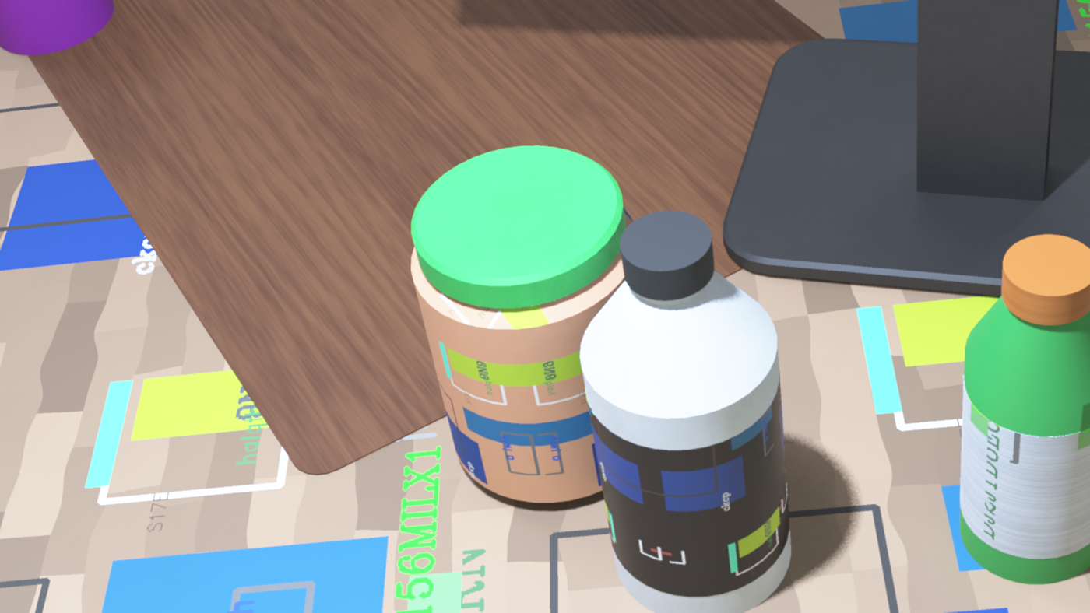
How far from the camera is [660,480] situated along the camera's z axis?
2.052 feet

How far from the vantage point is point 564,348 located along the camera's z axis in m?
0.67

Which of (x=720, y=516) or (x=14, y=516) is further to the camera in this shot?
(x=14, y=516)

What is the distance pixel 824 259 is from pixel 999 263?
0.243 feet

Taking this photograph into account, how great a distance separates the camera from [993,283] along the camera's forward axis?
77.3cm

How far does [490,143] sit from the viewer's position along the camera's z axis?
90.5 centimetres

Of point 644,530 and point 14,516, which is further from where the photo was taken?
point 14,516

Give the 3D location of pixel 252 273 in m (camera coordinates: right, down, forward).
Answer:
(-0.137, -0.015, 0.857)

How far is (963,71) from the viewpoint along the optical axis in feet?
2.52

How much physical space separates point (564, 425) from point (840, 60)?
0.985 ft

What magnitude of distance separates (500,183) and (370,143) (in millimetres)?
246

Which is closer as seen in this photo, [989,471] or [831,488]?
[989,471]

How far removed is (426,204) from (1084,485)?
25.7 centimetres

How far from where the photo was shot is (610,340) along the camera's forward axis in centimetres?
61.2

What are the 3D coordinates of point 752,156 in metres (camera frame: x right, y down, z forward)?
(0.097, -0.070, 0.854)

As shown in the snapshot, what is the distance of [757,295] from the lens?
0.80 m

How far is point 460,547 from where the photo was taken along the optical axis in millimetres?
719
